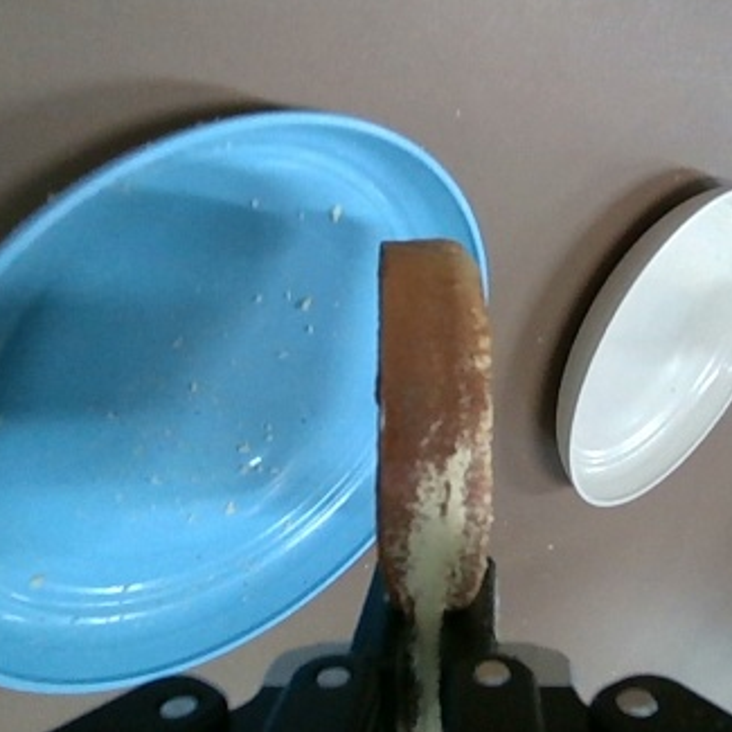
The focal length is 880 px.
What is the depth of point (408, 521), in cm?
14.0
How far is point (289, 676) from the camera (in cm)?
11.9
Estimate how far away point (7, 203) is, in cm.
21.9
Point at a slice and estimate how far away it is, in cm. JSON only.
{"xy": [438, 429], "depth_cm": 14.2}
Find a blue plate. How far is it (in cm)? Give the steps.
Position in the image: (122, 406)
Edge pixels: (30, 691), (298, 113)
Span in the image = sqrt((298 - 30)^2 + (691 - 113)^2) = 637 px
Physical span: about 19.1 cm
Depth = focal length * physical span / span in the image = 880 * 19.1 / 637 = 26.4 cm
